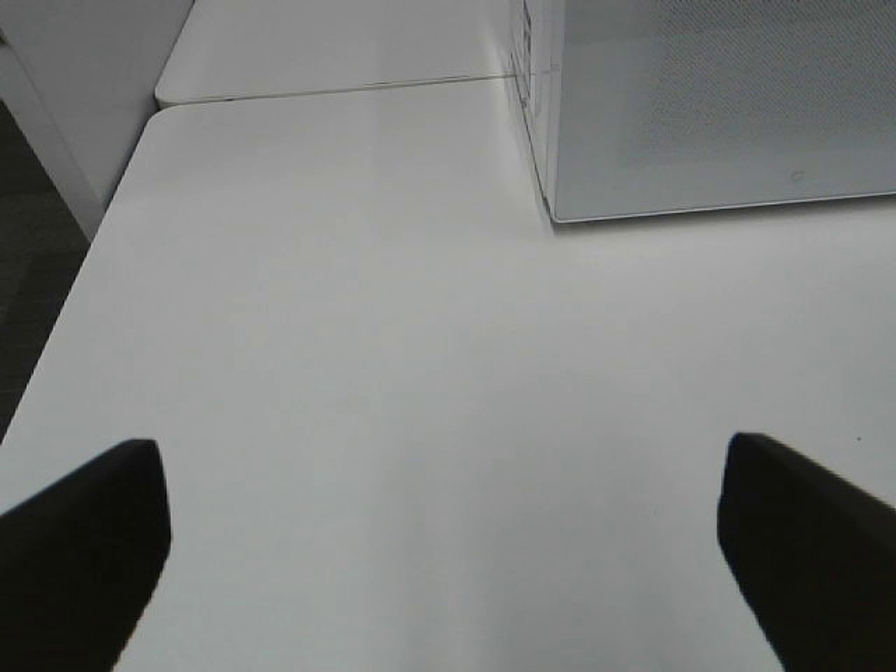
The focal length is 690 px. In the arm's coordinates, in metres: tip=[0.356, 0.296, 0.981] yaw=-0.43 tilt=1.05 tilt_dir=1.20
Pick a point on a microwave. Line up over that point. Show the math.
Microwave: at (667, 105)
Going straight down, the gripper lands: below the image
Gap right in the image ≈ 0.130 m
Gap up in the image ≈ 0.331 m
Image right, in the arm's axes = (cos(yaw), sin(yaw)) = (cos(-0.43), sin(-0.43)) = (0.909, -0.417)
Image up, in the arm's axes = (-sin(yaw), cos(yaw)) = (0.417, 0.909)
Move = gap right × image right + gap up × image up = 0.130 × (0.909, -0.417) + 0.331 × (0.417, 0.909) = (0.256, 0.247) m
Target = tip + move = (0.356, 0.296) + (0.256, 0.247) = (0.612, 0.543) m
Distance to move = √(0.256² + 0.247²) = 0.356 m
Lined up before moving (within 0.02 m)? 0.356 ≥ 0.02, so no
